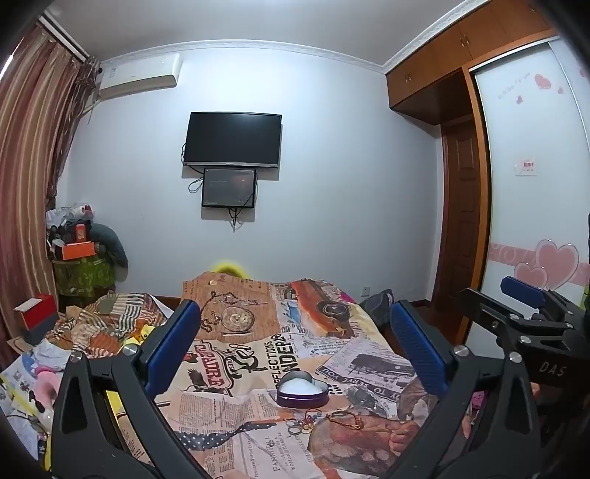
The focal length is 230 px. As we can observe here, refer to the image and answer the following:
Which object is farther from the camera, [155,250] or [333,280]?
[333,280]

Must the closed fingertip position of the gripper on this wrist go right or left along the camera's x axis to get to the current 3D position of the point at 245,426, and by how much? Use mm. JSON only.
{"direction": "left", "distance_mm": 84}

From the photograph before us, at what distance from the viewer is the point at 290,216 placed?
1.759 metres

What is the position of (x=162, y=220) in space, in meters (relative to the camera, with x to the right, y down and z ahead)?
(-1.041, -0.131, 1.543)

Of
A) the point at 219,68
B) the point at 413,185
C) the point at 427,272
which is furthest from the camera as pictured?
the point at 427,272

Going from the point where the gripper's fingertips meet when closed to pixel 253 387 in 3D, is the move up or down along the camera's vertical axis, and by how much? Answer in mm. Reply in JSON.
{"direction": "down", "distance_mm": 276}

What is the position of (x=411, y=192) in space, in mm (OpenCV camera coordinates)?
(1120, -440, 1975)

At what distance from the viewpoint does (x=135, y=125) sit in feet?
4.549

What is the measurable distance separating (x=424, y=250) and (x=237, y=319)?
2.034 meters

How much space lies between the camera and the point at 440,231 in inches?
79.74

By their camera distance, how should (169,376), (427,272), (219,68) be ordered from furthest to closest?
(427,272)
(219,68)
(169,376)

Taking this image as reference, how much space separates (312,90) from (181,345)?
2084mm

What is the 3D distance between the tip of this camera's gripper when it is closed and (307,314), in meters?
0.849

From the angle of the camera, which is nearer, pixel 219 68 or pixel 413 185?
pixel 219 68

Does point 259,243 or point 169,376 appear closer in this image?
point 169,376

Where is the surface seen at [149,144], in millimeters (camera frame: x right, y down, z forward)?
(-1187, -758, 1444)

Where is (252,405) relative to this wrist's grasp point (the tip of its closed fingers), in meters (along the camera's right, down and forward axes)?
(-0.081, 0.276, 0.199)

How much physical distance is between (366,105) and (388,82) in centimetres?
44.5

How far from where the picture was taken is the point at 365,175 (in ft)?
6.079

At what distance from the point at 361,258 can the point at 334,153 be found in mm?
930

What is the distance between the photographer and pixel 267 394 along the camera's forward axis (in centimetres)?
37.1

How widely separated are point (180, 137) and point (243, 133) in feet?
1.709

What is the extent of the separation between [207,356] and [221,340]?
0.678 feet

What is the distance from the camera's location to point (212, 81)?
149.0cm

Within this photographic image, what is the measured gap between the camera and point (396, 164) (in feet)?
6.265

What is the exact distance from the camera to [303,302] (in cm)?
102.2

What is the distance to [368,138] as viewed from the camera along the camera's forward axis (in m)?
1.824
